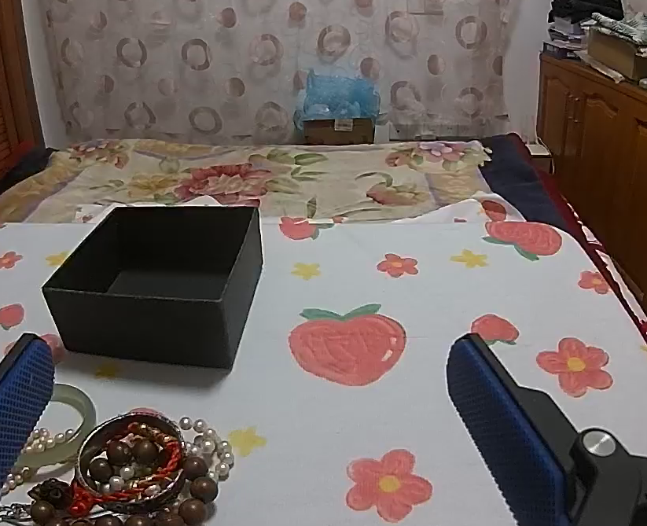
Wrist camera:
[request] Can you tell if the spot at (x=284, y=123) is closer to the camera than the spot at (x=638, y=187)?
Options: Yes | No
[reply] No
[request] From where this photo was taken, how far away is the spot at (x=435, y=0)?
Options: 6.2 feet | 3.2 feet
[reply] 6.2 feet
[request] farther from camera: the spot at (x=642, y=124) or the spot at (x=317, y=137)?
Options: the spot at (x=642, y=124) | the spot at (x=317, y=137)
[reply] the spot at (x=317, y=137)
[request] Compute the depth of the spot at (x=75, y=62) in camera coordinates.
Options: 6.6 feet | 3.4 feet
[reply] 6.6 feet
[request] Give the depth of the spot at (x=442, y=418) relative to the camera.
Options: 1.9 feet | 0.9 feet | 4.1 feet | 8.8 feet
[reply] 0.9 feet
